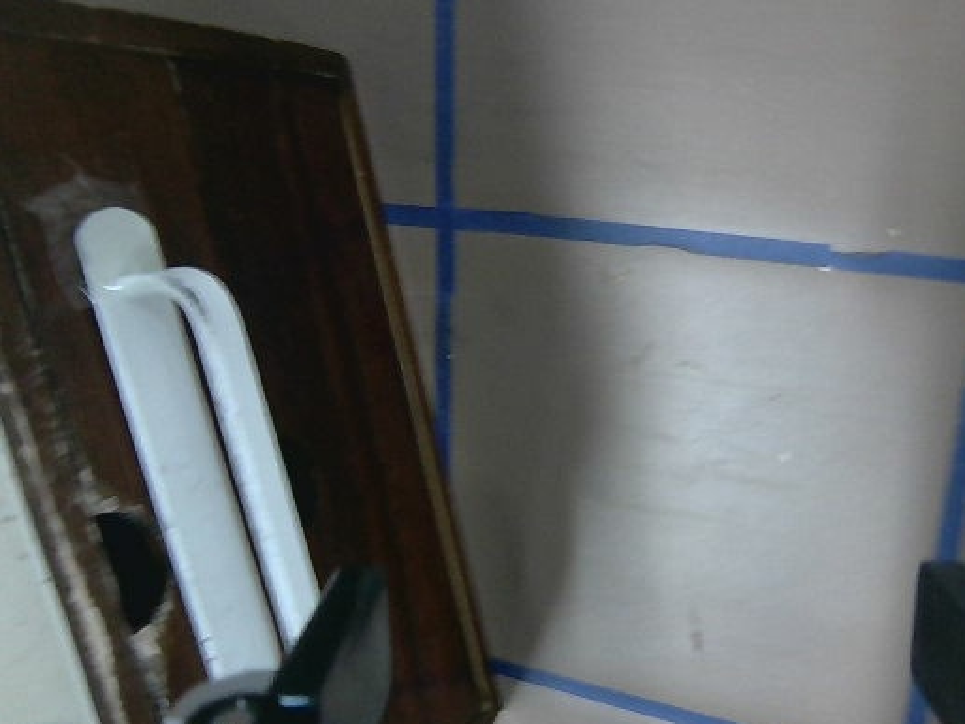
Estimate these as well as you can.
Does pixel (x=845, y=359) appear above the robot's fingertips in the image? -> Yes
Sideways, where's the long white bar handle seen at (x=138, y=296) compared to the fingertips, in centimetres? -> Left 15.0 cm
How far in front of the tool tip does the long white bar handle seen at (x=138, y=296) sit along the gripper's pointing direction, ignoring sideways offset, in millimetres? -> 115 mm
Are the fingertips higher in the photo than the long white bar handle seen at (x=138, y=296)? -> No
